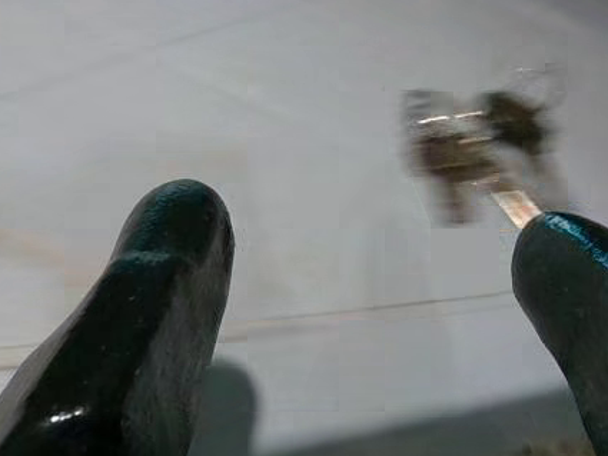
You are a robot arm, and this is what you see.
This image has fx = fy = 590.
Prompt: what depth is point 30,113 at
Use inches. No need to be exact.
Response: 8 inches

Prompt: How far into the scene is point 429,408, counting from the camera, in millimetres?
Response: 156 millimetres

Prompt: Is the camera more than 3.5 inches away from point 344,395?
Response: yes

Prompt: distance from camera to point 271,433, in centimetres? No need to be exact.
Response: 14 centimetres

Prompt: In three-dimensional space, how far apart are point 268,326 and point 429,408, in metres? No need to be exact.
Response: 0.05 metres

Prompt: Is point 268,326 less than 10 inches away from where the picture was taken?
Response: yes

